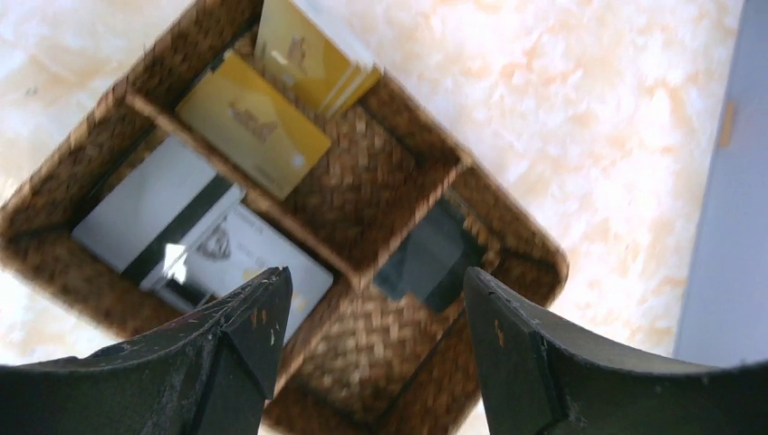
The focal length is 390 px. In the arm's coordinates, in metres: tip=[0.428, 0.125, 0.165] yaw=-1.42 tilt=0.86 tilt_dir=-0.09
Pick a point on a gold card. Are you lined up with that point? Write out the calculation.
Gold card: at (233, 108)
Going straight down, the gripper lands at: (339, 250)
Error right in the picture ≈ -0.060 m
Error up in the picture ≈ 0.088 m
Picture right, in the arm's axes = (cos(yaw), sin(yaw)) = (cos(-1.42), sin(-1.42)) = (0.150, -0.989)
Picture up, in the arm's axes = (-sin(yaw), cos(yaw)) = (0.989, 0.150)
Move = error right × picture right + error up × picture up = -0.060 × (0.150, -0.989) + 0.088 × (0.989, 0.150) = (0.078, 0.073) m
Goal = tip + move = (0.428, 0.125) + (0.078, 0.073) = (0.506, 0.198) m
Length of the move = √(0.078² + 0.073²) = 0.107 m
Lined up (within 0.02 m)? 0.107 ≥ 0.02, so no
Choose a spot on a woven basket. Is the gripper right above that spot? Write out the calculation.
Woven basket: at (379, 376)
Going straight down, the gripper lands at: (339, 250)
Error right in the picture ≈ 0.046 m
Error up in the picture ≈ -0.110 m
Picture right, in the arm's axes = (cos(yaw), sin(yaw)) = (cos(-1.42), sin(-1.42)) = (0.150, -0.989)
Picture up, in the arm's axes = (-sin(yaw), cos(yaw)) = (0.989, 0.150)
Move = error right × picture right + error up × picture up = 0.046 × (0.150, -0.989) + (-0.110) × (0.989, 0.150) = (-0.102, -0.062) m
Goal = tip + move = (0.428, 0.125) + (-0.102, -0.062) = (0.326, 0.063) m
Length of the move = √((-0.102)² + (-0.062)²) = 0.119 m
Lined up (within 0.02 m)? 0.119 ≥ 0.02, so no
